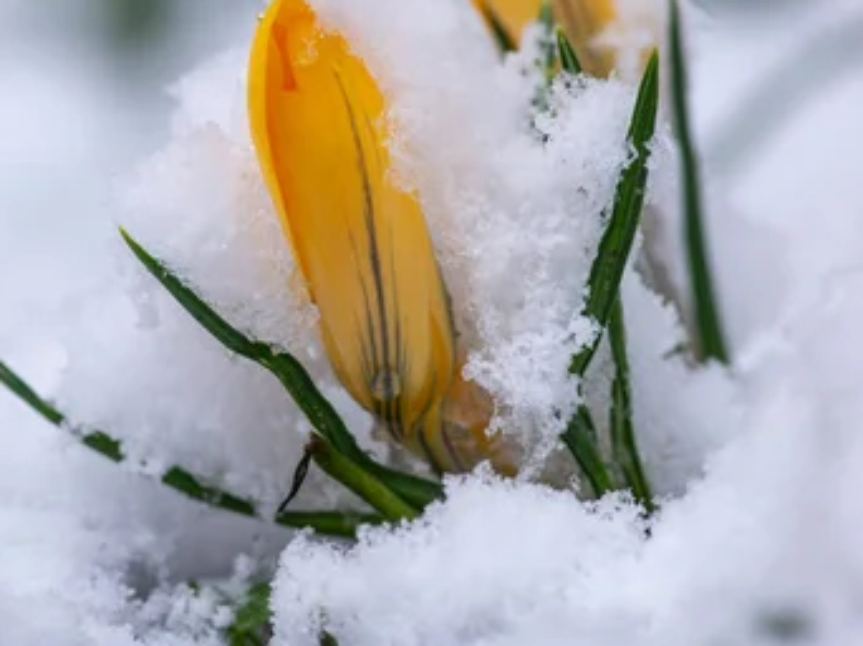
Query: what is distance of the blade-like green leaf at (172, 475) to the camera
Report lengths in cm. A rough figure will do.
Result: 21 centimeters
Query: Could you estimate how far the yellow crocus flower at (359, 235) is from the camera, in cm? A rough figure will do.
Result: 20 centimeters
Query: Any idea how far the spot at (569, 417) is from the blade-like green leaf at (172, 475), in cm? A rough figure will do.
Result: 3 centimeters
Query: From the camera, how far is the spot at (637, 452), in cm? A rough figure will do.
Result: 21 centimeters
